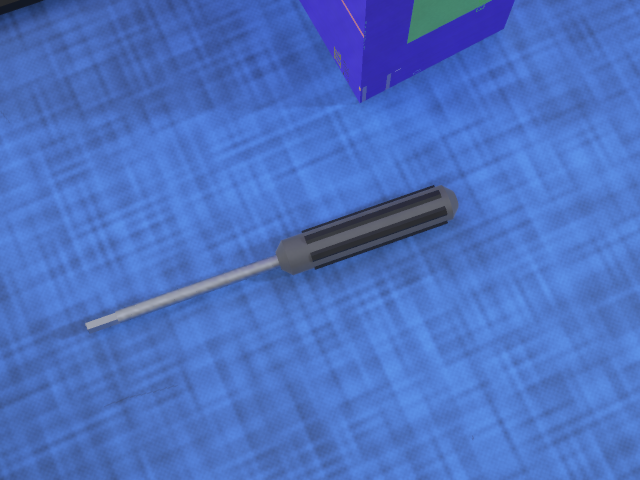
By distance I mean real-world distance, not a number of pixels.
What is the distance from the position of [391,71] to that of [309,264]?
6.8 centimetres

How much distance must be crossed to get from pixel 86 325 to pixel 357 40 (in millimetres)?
120

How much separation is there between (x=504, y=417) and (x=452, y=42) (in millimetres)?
121

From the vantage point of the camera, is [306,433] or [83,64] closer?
[306,433]

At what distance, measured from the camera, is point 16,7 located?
0.33 metres

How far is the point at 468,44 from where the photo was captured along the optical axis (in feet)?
1.05

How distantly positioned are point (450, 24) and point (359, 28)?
1.55 inches

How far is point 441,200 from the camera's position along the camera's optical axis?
29.8 cm

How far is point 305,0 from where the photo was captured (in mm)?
317

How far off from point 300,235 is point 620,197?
10.5cm

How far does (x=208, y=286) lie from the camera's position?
29.6 cm

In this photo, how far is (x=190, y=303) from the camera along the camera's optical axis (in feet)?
1.00

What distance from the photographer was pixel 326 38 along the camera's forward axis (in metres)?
0.32

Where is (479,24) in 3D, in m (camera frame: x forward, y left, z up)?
(0.307, -0.051, 0.069)

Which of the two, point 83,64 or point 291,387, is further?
point 83,64

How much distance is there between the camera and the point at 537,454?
0.956 feet

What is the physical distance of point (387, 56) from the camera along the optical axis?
0.955ft

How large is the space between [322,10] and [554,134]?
0.284ft

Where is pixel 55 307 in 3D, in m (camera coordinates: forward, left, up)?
(0.304, 0.085, -0.022)

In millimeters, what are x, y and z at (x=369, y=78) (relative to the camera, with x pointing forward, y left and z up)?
(301, -16, 51)
